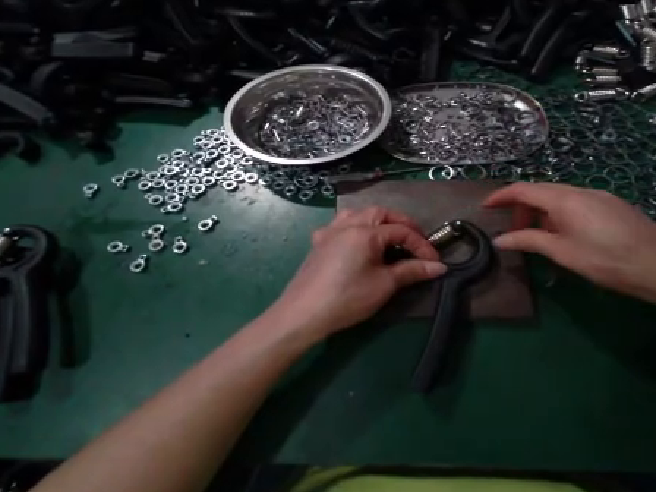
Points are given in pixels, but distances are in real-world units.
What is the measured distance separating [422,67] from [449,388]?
1.284ft

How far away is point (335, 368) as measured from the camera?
370 mm

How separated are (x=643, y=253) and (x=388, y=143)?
0.260 metres

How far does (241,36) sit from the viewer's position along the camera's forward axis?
18.30 inches

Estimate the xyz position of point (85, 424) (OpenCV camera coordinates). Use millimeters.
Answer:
(-167, 154, 393)

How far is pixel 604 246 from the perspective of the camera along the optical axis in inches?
10.24

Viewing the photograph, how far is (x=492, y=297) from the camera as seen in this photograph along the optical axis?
36.6 cm

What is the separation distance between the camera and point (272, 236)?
1.400 feet

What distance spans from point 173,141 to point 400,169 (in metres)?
0.253

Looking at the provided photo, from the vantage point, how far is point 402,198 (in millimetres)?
405

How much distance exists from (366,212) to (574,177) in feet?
0.693

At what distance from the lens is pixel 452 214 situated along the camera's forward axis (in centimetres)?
38.4

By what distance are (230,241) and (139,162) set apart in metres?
0.168

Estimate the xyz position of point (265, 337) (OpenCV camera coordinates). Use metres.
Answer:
(-0.034, 0.063, 0.288)

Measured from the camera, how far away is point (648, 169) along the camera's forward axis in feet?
1.289

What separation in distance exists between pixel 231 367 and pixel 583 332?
0.248 m

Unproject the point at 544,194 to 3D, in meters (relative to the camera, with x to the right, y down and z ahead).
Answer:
(0.141, -0.044, 0.289)

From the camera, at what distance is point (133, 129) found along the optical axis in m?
0.502
